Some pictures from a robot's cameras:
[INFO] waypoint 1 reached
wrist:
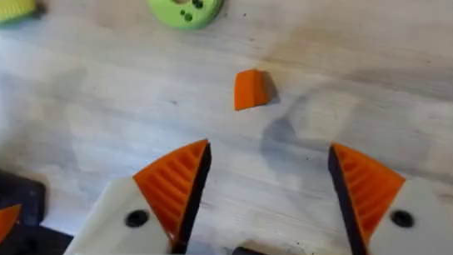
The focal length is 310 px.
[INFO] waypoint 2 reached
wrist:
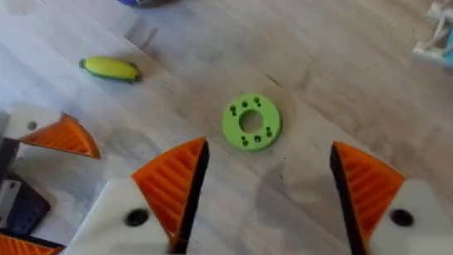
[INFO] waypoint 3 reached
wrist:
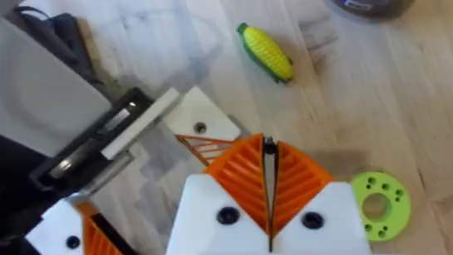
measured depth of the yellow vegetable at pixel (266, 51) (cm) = 39.6
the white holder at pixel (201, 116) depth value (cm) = 25.3
